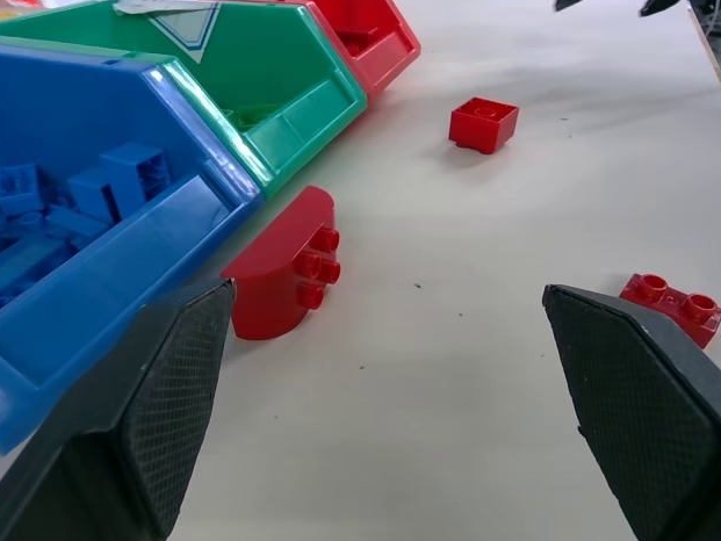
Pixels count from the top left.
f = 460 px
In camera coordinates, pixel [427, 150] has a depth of two hundred eighty-six millimetres.
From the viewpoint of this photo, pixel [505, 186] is two hundred forty-nine millimetres away.
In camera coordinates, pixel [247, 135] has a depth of two hundred ten millimetres.
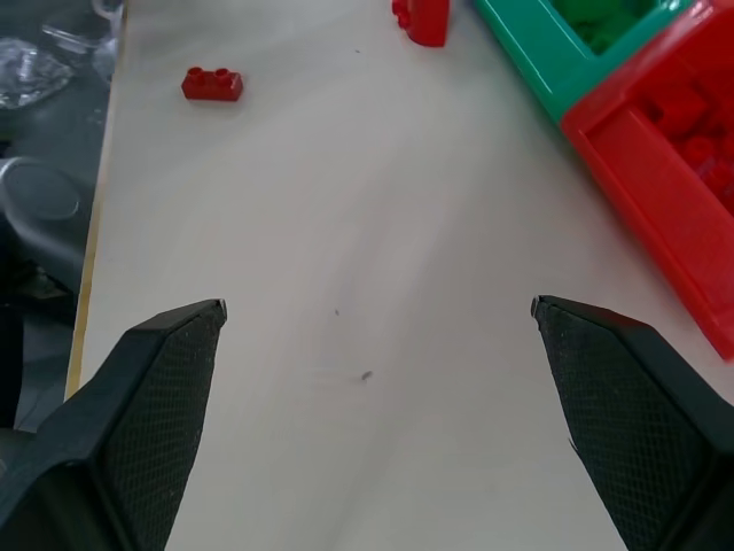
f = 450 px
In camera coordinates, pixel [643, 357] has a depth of sixty-eight millimetres.
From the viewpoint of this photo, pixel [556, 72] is two hundred twenty millimetres away.
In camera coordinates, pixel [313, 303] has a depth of one hundred ninety-five millimetres.
